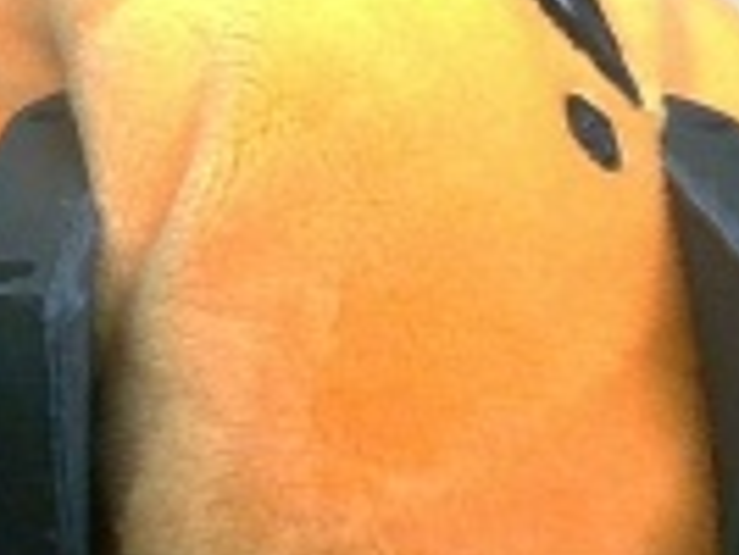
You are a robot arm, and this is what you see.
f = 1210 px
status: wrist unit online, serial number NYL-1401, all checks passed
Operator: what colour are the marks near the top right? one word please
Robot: black
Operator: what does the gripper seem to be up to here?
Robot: it looks like it's reaching for or grasping a soft, fuzzy object.
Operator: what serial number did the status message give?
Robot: it's NYL-1401
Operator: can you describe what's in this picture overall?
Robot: it's a blurry close-up of a soft, fuzzy orange and yellow surface that fills most of the view. there are a couple of dark marks near the top right, and dark gripper-like parts show at the left and right edges.
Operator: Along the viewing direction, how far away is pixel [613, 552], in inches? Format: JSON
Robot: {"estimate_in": 3.3}
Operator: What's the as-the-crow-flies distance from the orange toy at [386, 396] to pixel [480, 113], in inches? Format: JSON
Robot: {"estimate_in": 0.8}
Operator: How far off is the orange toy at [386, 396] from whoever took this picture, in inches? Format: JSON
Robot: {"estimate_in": 3.2}
